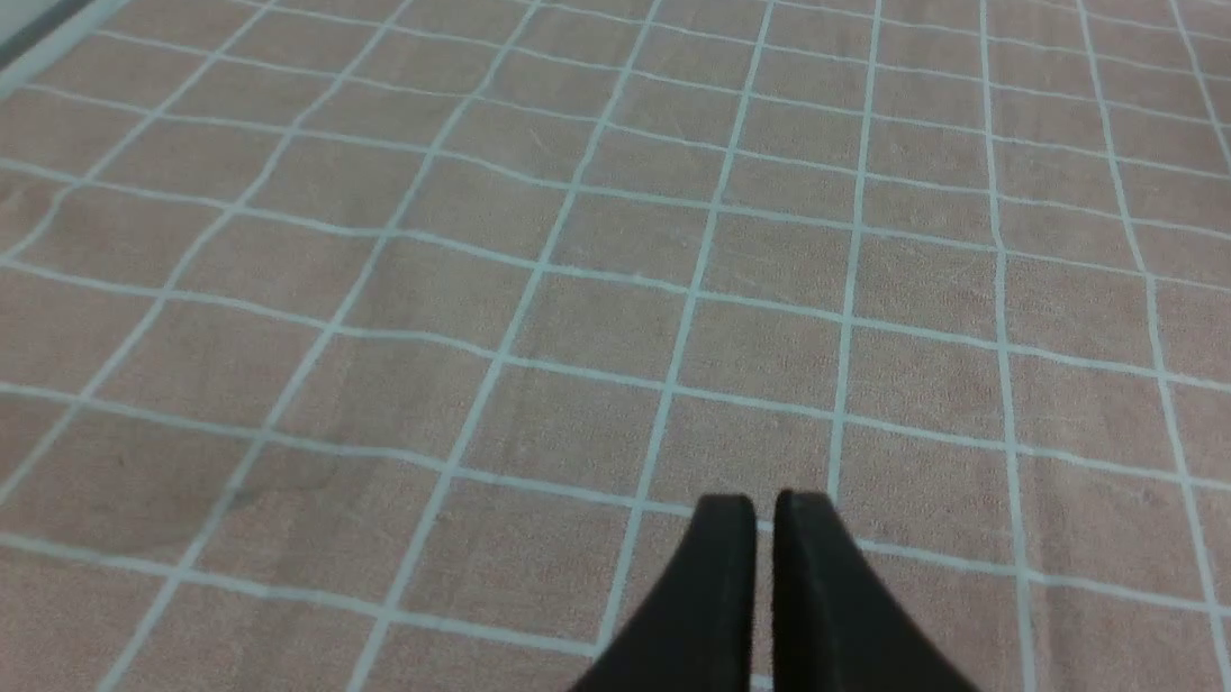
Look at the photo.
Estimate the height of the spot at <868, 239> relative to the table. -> 0.0 cm
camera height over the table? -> 21.5 cm
